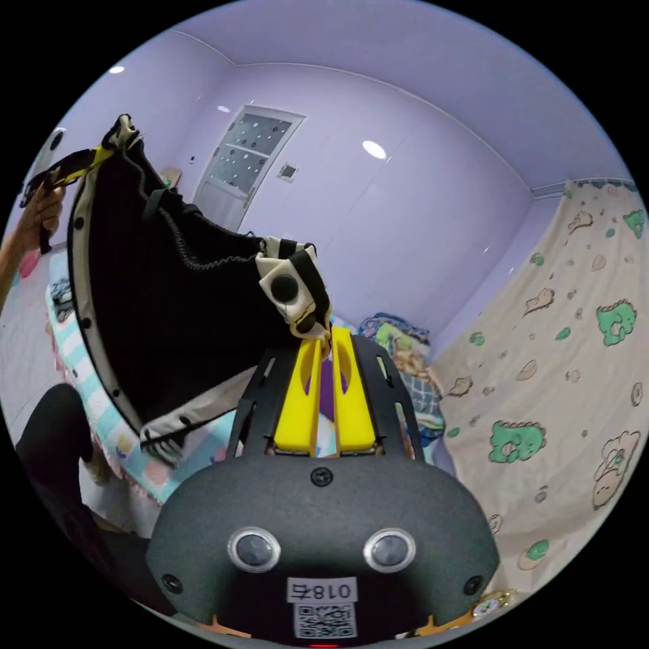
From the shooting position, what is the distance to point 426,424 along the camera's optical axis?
937 mm

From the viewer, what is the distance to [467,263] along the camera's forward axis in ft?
4.571

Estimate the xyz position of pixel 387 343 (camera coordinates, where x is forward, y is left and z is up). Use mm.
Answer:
(1357, -445, -91)

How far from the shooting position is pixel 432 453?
36.84 inches

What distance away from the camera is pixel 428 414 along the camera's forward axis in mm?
972

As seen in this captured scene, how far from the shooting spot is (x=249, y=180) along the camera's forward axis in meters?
1.489

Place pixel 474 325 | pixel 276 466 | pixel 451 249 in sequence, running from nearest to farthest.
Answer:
pixel 276 466
pixel 474 325
pixel 451 249

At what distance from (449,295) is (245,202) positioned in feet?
7.234

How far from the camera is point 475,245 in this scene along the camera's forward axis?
1.303 m

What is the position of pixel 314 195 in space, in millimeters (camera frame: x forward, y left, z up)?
(1447, 117, 1203)

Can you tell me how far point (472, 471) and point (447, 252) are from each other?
161.9 cm

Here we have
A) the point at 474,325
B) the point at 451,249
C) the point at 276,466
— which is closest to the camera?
the point at 276,466

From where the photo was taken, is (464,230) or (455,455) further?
(464,230)

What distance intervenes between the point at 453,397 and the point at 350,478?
122.7 centimetres

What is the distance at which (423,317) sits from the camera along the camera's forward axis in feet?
5.498

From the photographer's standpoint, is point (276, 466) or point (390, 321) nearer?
point (276, 466)

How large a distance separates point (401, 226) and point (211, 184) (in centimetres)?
212.0

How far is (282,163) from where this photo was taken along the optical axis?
1364 millimetres

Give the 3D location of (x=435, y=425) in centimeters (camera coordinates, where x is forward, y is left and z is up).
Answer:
(92.3, -63.1, -55.1)

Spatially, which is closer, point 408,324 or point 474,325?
point 474,325

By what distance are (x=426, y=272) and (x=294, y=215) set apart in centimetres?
130.0

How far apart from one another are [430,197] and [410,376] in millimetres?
1465

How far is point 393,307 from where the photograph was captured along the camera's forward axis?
1.704 m
